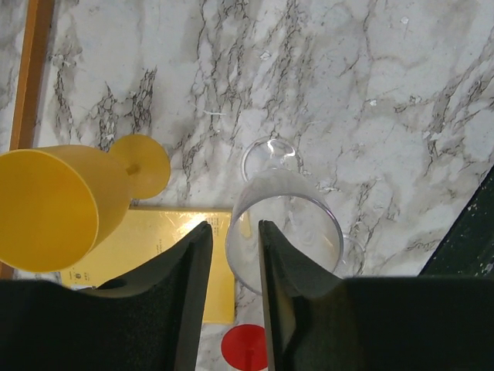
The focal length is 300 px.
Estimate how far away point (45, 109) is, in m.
0.34
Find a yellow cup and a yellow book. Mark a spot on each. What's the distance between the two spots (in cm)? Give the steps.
Yellow cup: at (65, 193), depth ≈ 25.4 cm
Yellow book: at (148, 231), depth ≈ 35.0 cm
Offset across the image ≈ 5.9 cm
Depth offset = 35.0 - 25.4 = 9.6 cm
Total distance = √(offset across the image² + depth offset²) = √(5.9² + 9.6²) = 11.3 cm
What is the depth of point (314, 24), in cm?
30.2
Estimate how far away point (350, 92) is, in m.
0.32
